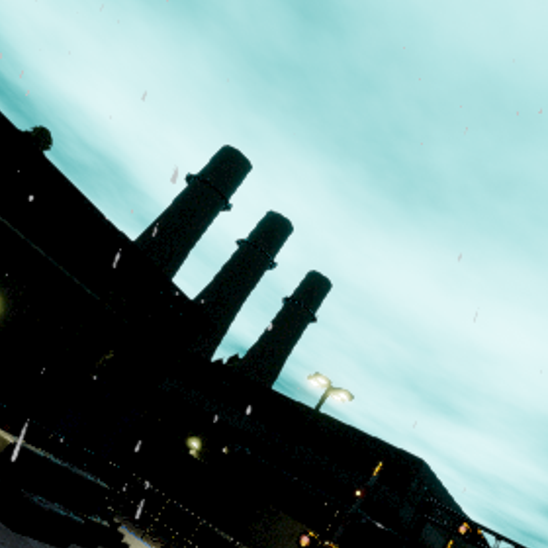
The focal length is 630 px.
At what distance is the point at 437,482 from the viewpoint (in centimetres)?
3886

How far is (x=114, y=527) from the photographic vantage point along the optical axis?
22.5 m

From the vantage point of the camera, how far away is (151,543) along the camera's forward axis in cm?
3090

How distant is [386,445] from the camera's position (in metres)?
38.2

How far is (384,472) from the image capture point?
37497 mm

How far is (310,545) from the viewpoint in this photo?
2455cm
